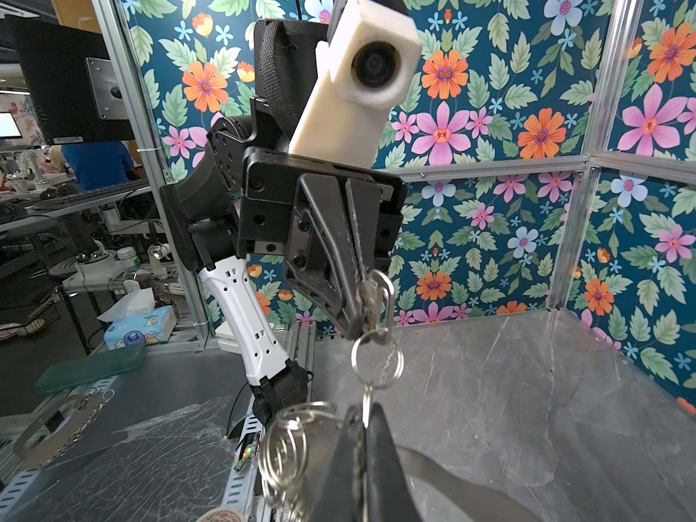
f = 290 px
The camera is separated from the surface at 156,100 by 61.7 cm.
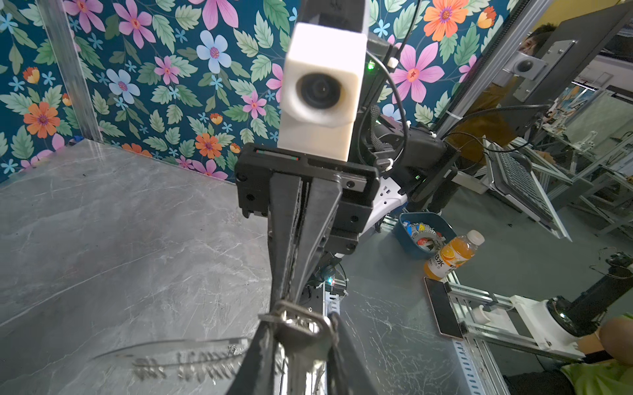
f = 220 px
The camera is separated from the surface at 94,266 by 45.9 cm.
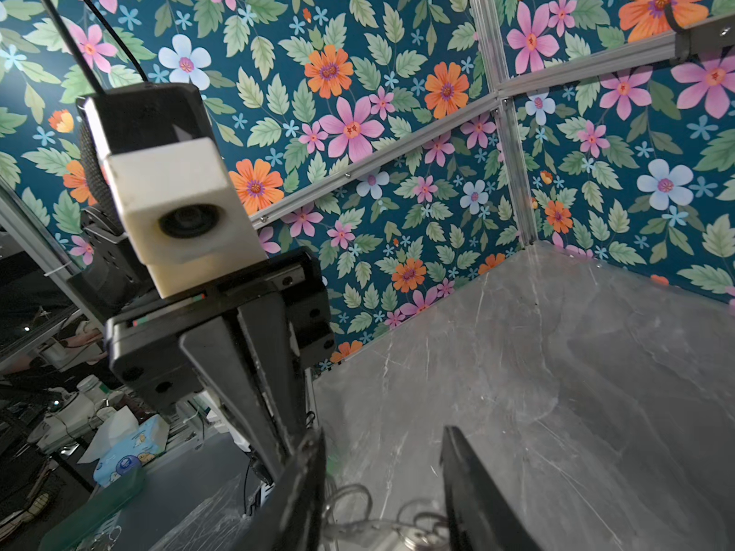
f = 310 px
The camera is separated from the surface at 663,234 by 55.4 cm.
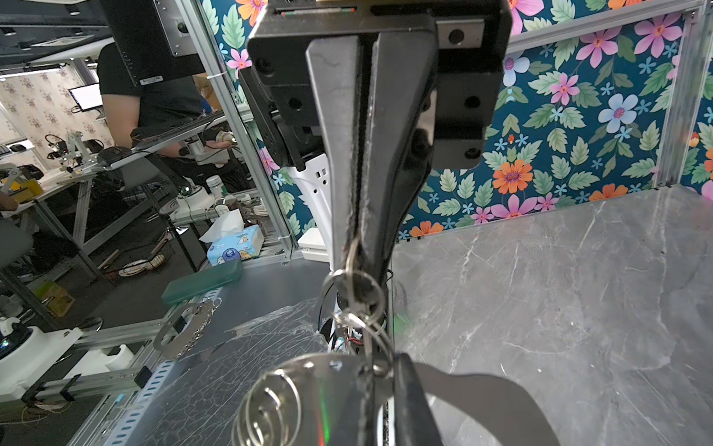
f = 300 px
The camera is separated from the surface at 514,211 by 80.7 cm.
